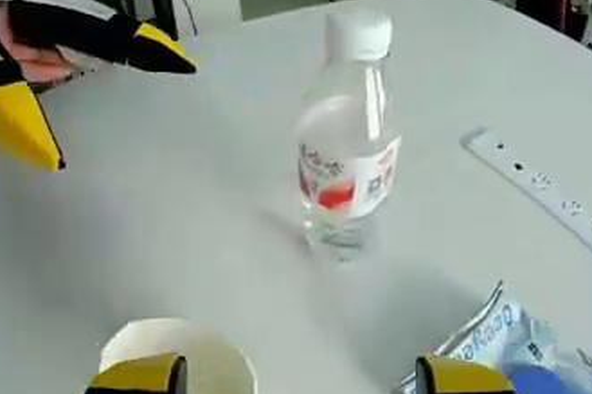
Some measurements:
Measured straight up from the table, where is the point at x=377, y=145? The point at x=377, y=145 is 11.2 centimetres above the table.
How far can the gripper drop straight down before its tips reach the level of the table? The tool tip's height over the table is 10.6 centimetres.
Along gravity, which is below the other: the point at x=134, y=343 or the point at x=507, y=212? The one that's lower is the point at x=507, y=212.
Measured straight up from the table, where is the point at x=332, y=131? Relative to the table, the height of the point at x=332, y=131 is 11.9 centimetres.
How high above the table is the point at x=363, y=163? The point at x=363, y=163 is 10.4 centimetres above the table.
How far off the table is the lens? The lens's height over the table is 23.6 centimetres.
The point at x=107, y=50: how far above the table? The point at x=107, y=50 is 14.9 centimetres above the table.
